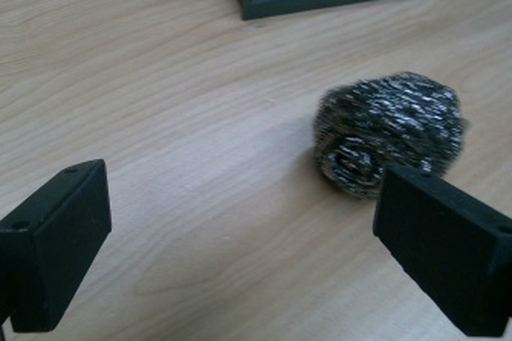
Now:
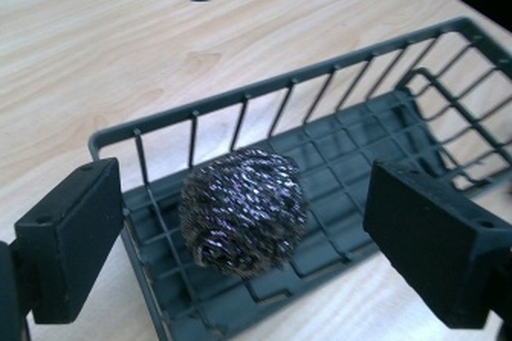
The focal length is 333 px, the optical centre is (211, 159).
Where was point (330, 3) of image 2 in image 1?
out of view
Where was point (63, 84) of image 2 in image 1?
out of view
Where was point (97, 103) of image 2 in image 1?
out of view
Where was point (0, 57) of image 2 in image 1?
out of view
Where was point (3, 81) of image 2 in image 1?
out of view
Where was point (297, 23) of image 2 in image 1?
out of view
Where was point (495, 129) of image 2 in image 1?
out of view
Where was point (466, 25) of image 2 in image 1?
out of view
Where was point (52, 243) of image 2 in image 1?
on the gripper
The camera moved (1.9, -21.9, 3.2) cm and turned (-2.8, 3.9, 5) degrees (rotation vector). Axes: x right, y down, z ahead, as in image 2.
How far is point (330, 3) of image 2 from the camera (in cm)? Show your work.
In image 1: out of view, so can't triangulate
Depth by eye ≈ 35.8 cm
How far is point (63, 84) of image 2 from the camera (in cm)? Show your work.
In image 1: out of view, so can't triangulate
Depth by eye ≈ 27.1 cm
